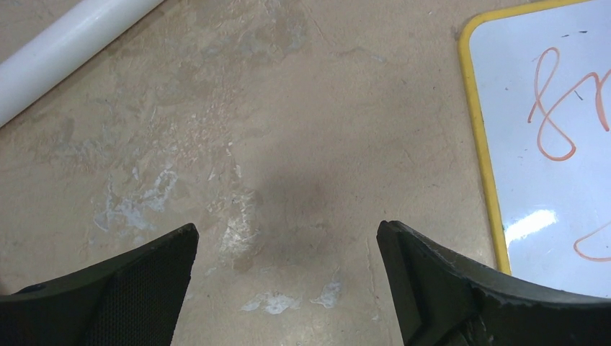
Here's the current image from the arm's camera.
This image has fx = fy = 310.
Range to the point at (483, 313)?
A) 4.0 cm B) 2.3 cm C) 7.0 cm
C
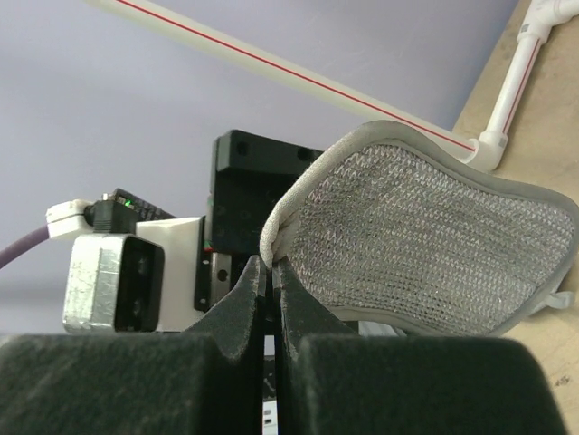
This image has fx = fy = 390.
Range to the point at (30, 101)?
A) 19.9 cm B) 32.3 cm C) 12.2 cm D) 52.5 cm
D
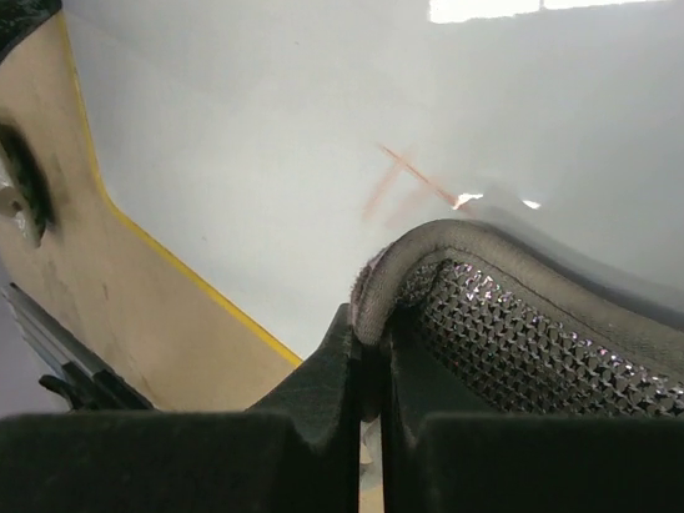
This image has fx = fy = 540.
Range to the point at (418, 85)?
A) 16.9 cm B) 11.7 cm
B
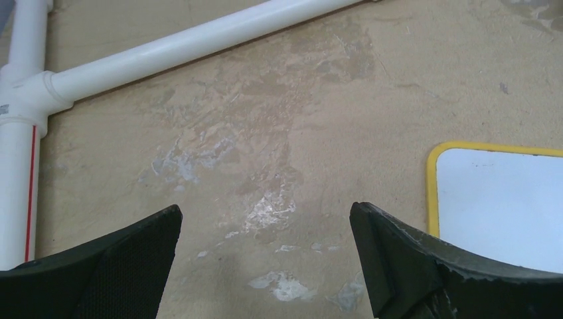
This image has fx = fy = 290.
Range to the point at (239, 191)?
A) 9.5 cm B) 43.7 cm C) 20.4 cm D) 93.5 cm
C
